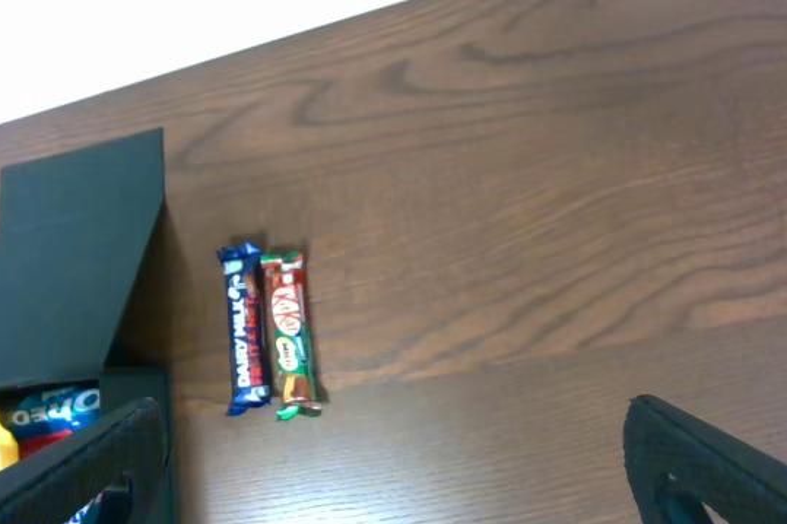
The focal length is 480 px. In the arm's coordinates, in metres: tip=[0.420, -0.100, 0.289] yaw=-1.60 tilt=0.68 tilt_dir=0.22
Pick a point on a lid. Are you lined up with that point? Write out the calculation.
Lid: pixel (27, 330)
Where the gripper would land if it went straight down: (461, 385)
Gap right in the picture: about -0.362 m
Gap up in the picture: about 0.042 m
Picture right, in the arm's axes = (cos(yaw), sin(yaw)) = (cos(-1.60), sin(-1.60)) = (-0.029, -1.000)
Picture up, in the arm's axes = (-sin(yaw), cos(yaw)) = (1.000, -0.029)
Move = gap right * picture right + gap up * picture up = -0.362 * (-0.029, -1.000) + 0.042 * (1.000, -0.029) = (0.052, 0.361) m
New position = tip + move = (0.420, -0.100) + (0.052, 0.361) = (0.472, 0.261) m
Length of the move = sqrt(0.052^2 + 0.361^2) = 0.365 m
Lined up (within 0.02 m)? 0.365 >= 0.02, so no
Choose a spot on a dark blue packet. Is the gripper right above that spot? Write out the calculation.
Dark blue packet: pixel (240, 257)
Where the gripper would land if it went straight down: (461, 385)
Gap right in the picture: about -0.189 m
Gap up in the picture: about 0.109 m
Picture right, in the arm's axes = (cos(yaw), sin(yaw)) = (cos(-1.60), sin(-1.60)) = (-0.029, -1.000)
Picture up, in the arm's axes = (-sin(yaw), cos(yaw)) = (1.000, -0.029)
Move = gap right * picture right + gap up * picture up = -0.189 * (-0.029, -1.000) + 0.109 * (1.000, -0.029) = (0.114, 0.186) m
New position = tip + move = (0.420, -0.100) + (0.114, 0.186) = (0.534, 0.086) m
Length of the move = sqrt(0.114^2 + 0.186^2) = 0.218 m
Lined up (within 0.02 m)? 0.218 >= 0.02, so no
